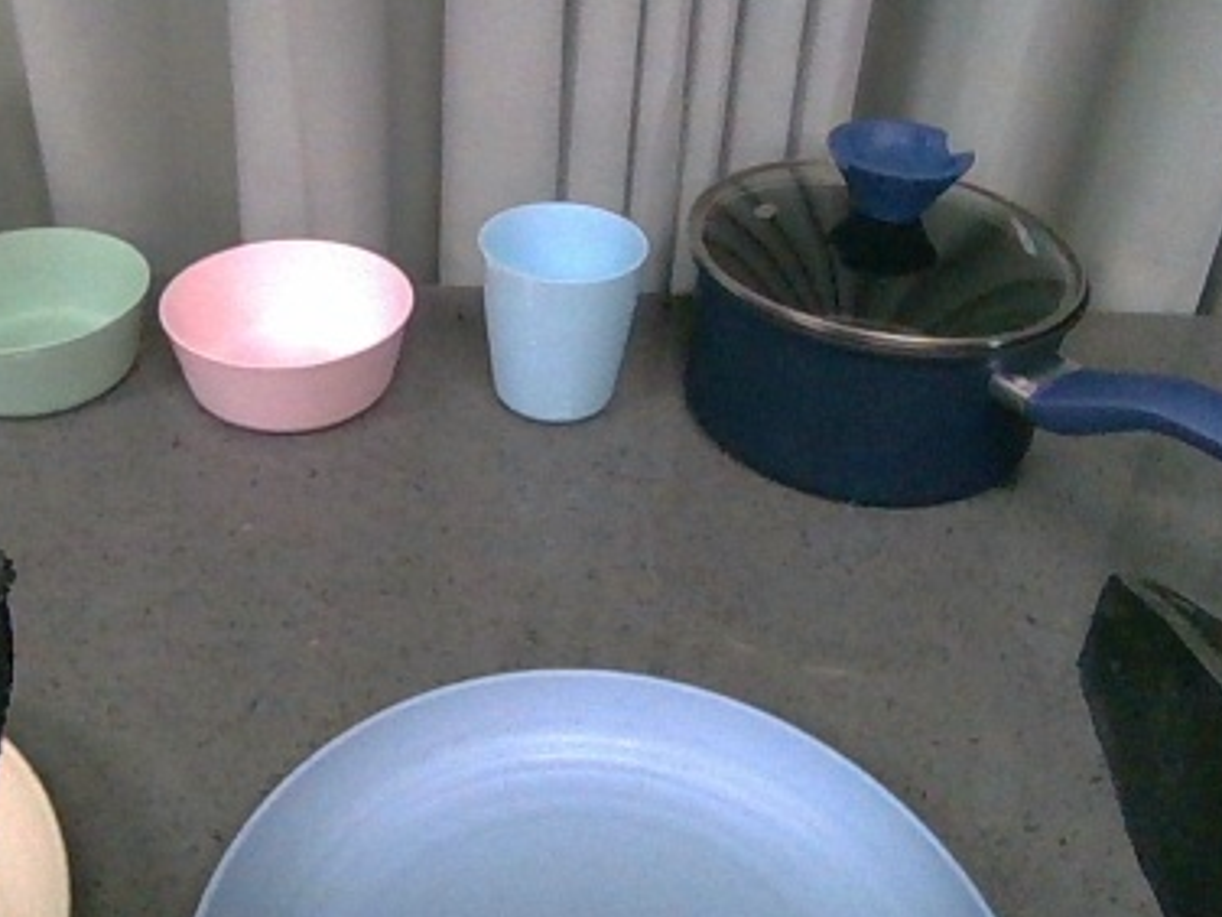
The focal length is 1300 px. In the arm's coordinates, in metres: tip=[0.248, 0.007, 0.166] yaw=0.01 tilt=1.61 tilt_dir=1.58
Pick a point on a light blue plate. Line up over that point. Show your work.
Light blue plate: at (596, 895)
Going straight down, the gripper lands: below the image
Offset right in the image ≈ 0.033 m
Offset up in the image ≈ 0.178 m
Image right, in the arm's axes = (cos(yaw), sin(yaw)) = (cos(0.01), sin(0.01)) = (1.000, 0.010)
Image up, in the arm's axes = (-sin(yaw), cos(yaw)) = (-0.010, 1.000)
Move = offset right · image right + offset up · image up = 0.033 · (1.000, 0.010) + 0.178 · (-0.010, 1.000) = (0.031, 0.178) m
New position = tip + move = (0.248, 0.007) + (0.031, 0.178) = (0.279, 0.185) m
Distance to move = √(0.031² + 0.178²) = 0.181 m
Already lined up (within 0.02 m)? 0.181 ≥ 0.02, so no
